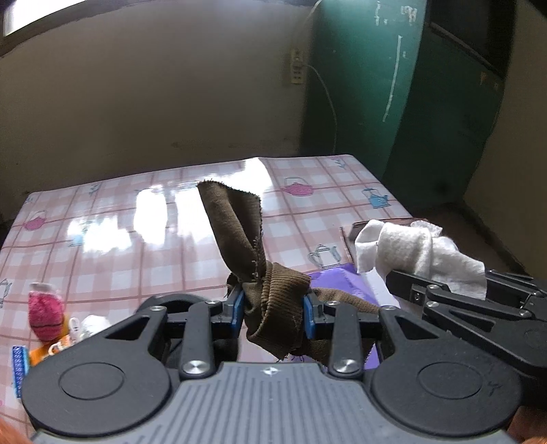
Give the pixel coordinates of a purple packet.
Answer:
(345,283)

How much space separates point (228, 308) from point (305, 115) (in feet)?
3.996

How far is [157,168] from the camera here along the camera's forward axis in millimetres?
1049

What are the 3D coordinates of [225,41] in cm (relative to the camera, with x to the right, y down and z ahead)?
(-18.8, -76.4, 78.8)

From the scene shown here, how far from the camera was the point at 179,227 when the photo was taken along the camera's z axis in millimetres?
404

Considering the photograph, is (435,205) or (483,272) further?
(435,205)

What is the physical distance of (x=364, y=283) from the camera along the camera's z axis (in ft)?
0.891

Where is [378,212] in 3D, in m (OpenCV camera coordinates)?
(0.210, -0.041, 0.478)

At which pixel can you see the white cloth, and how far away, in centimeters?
(410, 249), 15.7 centimeters

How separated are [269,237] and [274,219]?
4.5cm

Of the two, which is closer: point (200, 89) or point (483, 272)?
point (483, 272)

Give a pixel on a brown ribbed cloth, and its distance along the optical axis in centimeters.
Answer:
(239, 225), 14.7 centimeters

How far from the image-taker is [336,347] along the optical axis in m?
0.070

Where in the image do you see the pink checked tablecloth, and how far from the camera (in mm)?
(136,239), 375 mm

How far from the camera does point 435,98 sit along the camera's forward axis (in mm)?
612

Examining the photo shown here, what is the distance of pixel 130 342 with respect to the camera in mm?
67

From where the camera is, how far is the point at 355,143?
0.876 meters

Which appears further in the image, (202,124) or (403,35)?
(202,124)

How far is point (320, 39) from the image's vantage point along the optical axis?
0.845m

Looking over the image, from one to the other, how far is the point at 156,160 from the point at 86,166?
0.335 m

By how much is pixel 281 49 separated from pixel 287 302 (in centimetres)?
112.1
